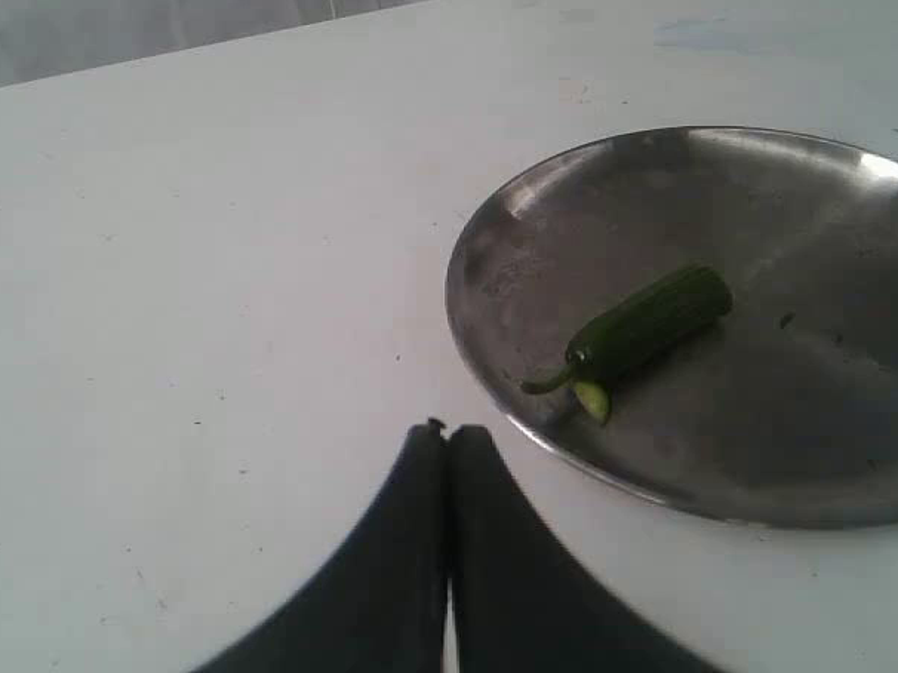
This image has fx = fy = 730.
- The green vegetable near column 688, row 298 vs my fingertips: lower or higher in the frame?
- higher
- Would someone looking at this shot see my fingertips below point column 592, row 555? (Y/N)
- N
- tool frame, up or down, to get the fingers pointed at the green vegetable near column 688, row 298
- down
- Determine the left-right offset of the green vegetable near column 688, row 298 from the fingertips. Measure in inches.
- right: 4.2 in
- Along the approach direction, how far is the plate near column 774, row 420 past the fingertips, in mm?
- 146 mm
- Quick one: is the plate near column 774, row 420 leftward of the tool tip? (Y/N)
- N
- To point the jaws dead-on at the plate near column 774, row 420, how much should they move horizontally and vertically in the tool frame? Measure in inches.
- right: 5.0 in, then down: 3.0 in
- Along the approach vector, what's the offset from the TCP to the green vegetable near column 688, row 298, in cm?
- 19.0 cm
